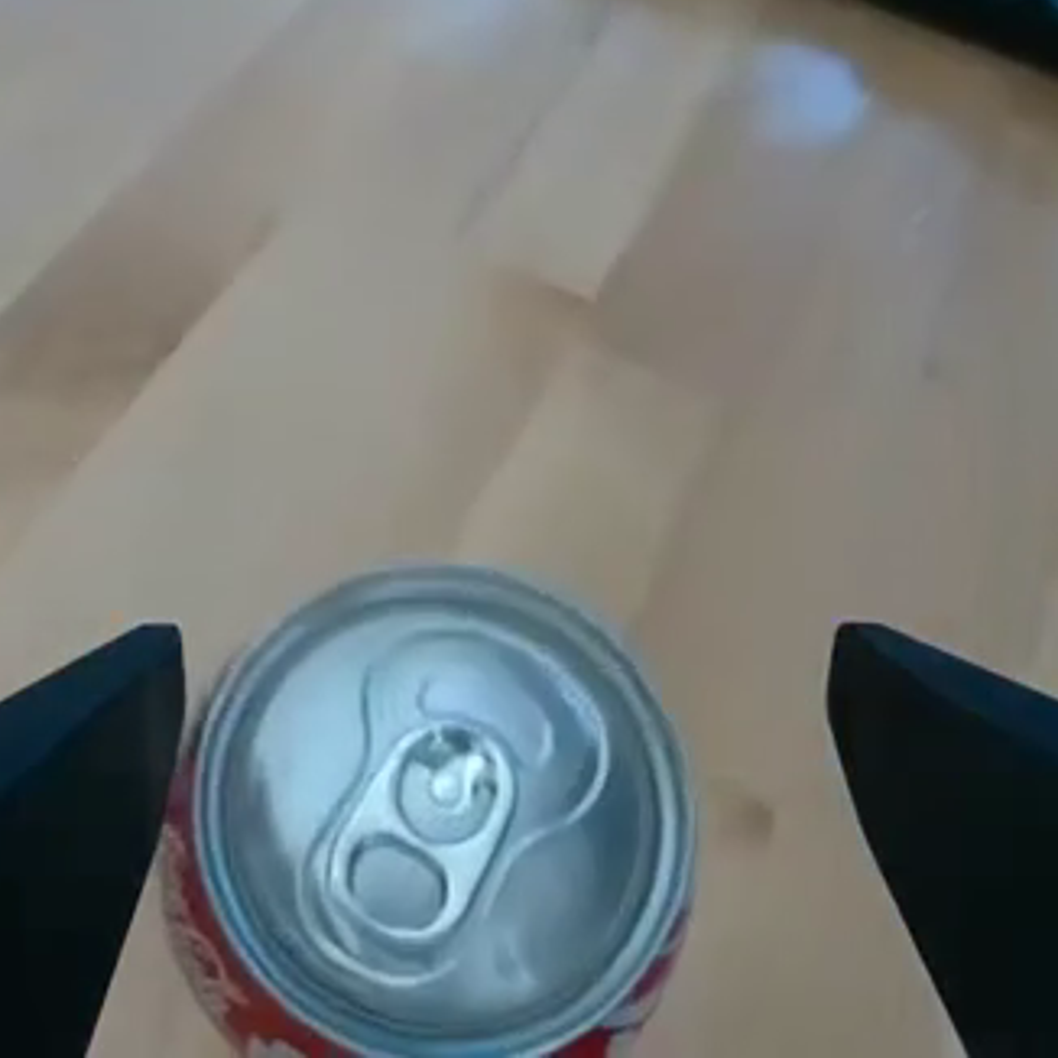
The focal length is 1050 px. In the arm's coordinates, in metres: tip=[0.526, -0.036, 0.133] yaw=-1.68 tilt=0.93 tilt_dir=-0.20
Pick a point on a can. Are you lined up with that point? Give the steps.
Can: pixel (430, 832)
Spot straight below the gripper: (472, 716)
Error right in the picture ≈ -0.006 m
Error up in the picture ≈ -0.014 m
Picture right, in the arm's axes = (cos(yaw), sin(yaw)) = (cos(-1.68), sin(-1.68)) = (-0.109, -0.994)
Picture up, in the arm's axes = (-sin(yaw), cos(yaw)) = (0.994, -0.109)
Move = error right · picture right + error up · picture up = -0.006 · (-0.109, -0.994) + (-0.014) · (0.994, -0.109) = (-0.013, 0.007) m
Target = tip + move = (0.526, -0.036) + (-0.013, 0.007) = (0.513, -0.029) m
Length of the move = √((-0.013)² + 0.007²) = 0.015 m
Lined up (within 0.02 m)? 0.015 < 0.02, so yes
